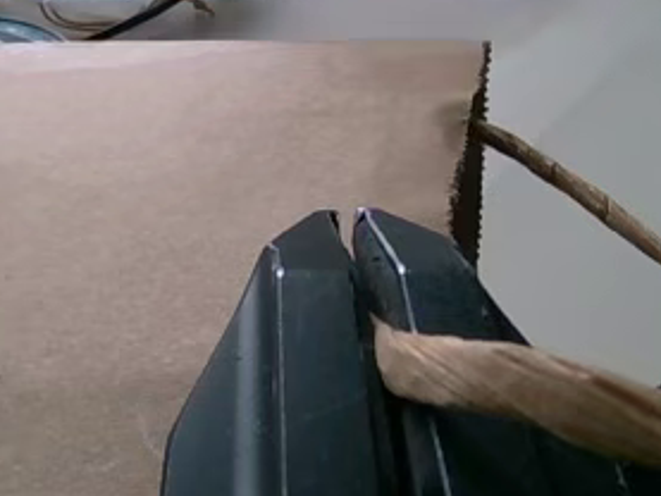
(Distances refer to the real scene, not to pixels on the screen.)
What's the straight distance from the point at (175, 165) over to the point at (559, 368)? 103 mm
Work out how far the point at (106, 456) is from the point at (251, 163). 63 mm
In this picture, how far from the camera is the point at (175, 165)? 156 mm
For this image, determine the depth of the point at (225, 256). 132 mm
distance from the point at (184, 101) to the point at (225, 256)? 55 mm
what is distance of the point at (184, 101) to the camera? 176 mm
